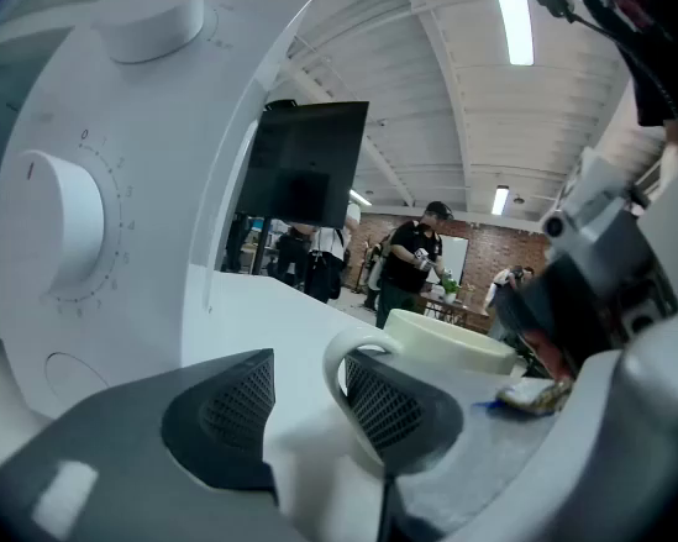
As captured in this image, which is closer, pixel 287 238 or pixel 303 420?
pixel 303 420

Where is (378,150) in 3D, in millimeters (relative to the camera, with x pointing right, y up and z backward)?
(733, 2164, -2931)

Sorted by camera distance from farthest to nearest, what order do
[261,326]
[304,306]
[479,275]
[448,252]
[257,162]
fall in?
[479,275] → [448,252] → [257,162] → [304,306] → [261,326]

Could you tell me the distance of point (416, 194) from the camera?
431.3 cm

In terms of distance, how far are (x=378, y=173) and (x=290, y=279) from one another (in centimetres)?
290.1

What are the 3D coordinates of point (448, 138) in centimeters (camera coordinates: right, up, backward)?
(162.2, 188.0, -211.6)

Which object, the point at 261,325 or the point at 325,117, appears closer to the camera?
the point at 261,325

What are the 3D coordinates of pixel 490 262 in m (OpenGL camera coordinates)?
(3.461, 0.146, -3.618)

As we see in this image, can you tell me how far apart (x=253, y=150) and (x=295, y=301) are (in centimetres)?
107.0

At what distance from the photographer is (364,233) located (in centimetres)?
507.6

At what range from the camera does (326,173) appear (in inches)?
33.90

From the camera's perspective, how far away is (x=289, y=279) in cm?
254.8

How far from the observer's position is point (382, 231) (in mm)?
4927

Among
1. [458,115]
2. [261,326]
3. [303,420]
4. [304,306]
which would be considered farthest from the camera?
[458,115]

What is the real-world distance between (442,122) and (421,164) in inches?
46.28

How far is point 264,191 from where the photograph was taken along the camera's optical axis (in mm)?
960

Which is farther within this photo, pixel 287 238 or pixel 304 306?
pixel 287 238

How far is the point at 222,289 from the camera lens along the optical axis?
1.171 feet

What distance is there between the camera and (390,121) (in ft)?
7.017

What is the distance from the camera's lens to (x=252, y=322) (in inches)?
10.45

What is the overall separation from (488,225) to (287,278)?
455.2 cm

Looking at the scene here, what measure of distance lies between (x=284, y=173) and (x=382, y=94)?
195.7cm

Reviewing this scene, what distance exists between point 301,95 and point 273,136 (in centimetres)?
180.9
